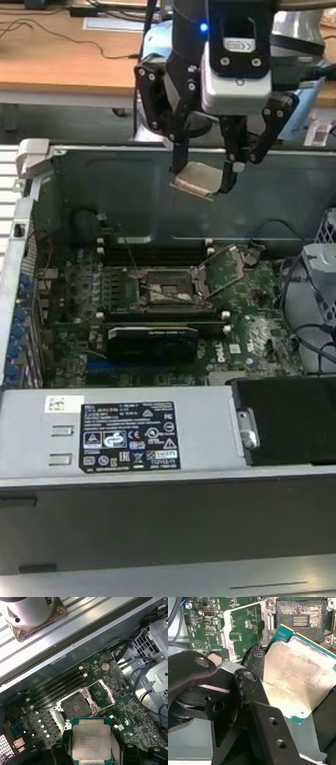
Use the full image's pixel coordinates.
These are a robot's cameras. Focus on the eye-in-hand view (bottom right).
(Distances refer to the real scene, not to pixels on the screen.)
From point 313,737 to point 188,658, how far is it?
20.8 cm

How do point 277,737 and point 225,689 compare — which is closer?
point 277,737

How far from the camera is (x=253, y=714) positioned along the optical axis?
87 mm

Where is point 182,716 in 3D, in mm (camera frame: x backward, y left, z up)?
(-103, 26, -14)

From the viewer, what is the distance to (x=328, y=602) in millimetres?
297

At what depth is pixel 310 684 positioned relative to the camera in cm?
14.3

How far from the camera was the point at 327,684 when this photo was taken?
5.54 inches

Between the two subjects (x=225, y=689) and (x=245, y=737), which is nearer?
(x=245, y=737)

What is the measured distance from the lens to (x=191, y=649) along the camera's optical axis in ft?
1.169

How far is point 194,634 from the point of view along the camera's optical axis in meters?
0.344

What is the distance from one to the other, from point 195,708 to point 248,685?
23mm

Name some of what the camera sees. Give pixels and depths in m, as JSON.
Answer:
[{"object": "cpu", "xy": [299, 675], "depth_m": 0.140}]

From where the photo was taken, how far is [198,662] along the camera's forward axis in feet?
0.342

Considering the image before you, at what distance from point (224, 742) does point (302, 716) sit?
0.069 meters

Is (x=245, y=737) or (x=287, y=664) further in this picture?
(x=287, y=664)

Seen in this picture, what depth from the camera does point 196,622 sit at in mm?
335

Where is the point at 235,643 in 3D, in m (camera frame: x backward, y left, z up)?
(-0.344, 0.021, 0.049)
